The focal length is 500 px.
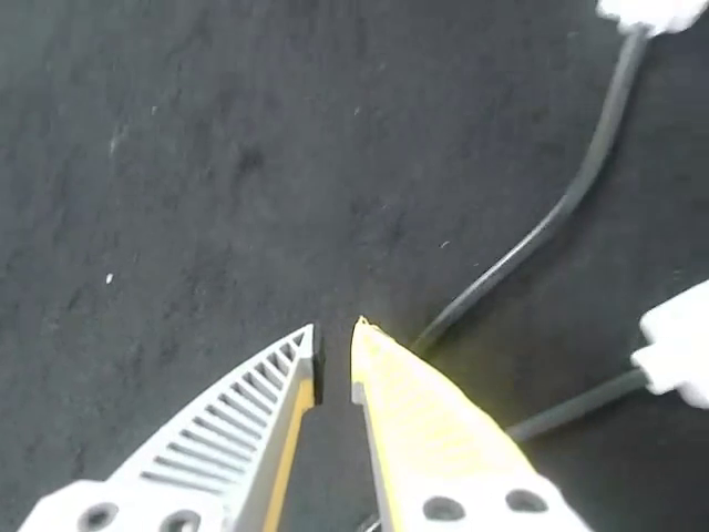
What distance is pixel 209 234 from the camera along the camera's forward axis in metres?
0.18

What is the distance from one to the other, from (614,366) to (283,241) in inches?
4.24

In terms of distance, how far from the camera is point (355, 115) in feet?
0.57

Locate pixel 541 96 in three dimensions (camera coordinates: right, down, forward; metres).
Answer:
(0.064, -0.053, 0.164)

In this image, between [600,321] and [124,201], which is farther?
[124,201]

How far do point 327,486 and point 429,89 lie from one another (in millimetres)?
132

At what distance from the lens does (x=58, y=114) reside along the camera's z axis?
200mm

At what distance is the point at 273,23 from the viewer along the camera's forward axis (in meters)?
0.19

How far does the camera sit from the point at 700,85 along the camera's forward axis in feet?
0.51

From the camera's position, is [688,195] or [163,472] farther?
[688,195]

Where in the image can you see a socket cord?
(532, 243)

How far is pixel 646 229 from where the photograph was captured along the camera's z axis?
150mm

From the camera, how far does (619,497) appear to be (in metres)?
0.14

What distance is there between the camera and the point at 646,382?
141 mm

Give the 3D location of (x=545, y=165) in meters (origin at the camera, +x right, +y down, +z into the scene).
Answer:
(0.064, -0.030, 0.159)

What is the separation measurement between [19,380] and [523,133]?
0.19 m

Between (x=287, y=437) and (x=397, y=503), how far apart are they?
3.0 centimetres

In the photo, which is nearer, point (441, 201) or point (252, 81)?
point (441, 201)
